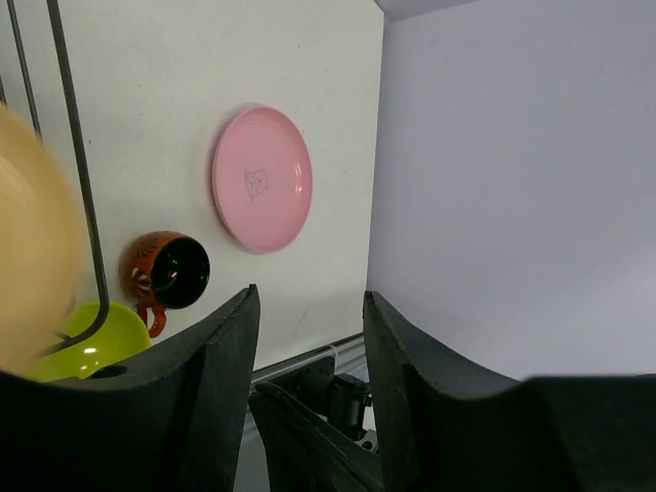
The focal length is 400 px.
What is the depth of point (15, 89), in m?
0.323
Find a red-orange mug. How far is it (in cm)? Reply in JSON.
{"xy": [165, 265], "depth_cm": 43.5}
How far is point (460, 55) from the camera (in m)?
0.829
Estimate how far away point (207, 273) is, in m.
0.432
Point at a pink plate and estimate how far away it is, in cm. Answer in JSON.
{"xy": [262, 168], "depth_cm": 57.3}
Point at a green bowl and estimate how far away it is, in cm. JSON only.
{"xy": [121, 337], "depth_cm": 37.6}
